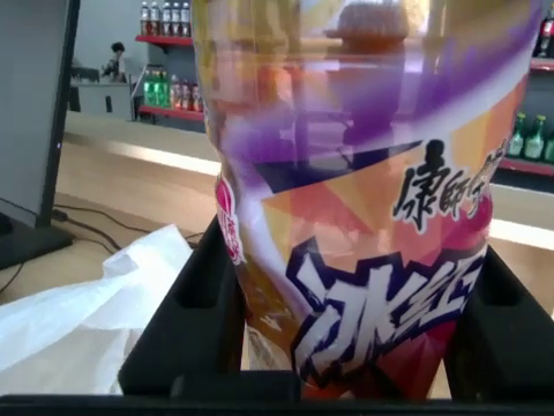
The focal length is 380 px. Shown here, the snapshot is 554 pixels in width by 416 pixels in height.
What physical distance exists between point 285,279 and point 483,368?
0.04m

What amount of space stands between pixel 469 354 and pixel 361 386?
0.079 ft

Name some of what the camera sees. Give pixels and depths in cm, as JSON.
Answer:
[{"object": "bottle", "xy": [367, 186], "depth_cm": 6.1}]

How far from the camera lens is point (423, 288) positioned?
0.07 m

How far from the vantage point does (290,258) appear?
70 millimetres

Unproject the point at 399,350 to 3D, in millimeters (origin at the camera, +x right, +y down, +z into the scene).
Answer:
(26, 30, 78)

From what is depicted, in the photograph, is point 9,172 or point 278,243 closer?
point 278,243

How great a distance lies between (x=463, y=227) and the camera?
6.7cm

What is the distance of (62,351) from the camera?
0.32m

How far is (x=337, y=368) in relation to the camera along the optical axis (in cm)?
8.0

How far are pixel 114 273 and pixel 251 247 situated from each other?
1.053 ft

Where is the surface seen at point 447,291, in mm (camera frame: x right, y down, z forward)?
(34, 17, 73)

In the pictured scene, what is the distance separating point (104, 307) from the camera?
0.34 metres

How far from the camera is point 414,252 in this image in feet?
0.22

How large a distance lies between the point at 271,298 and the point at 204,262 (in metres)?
0.03

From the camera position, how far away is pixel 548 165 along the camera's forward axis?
1.56 m
